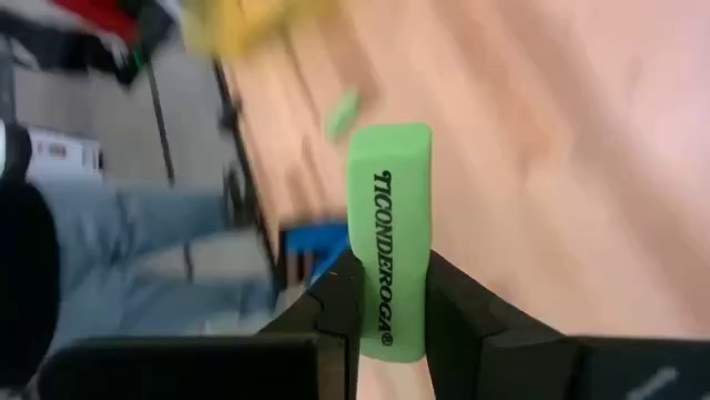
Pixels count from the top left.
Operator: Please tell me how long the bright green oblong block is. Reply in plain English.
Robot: Along its longest axis, the bright green oblong block measures 62 millimetres.
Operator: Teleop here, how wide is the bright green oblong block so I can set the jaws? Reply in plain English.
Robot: For the bright green oblong block, the width is 20 millimetres.
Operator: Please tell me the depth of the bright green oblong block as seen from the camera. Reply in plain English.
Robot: From the viewpoint of this photo, the bright green oblong block is 88 millimetres away.
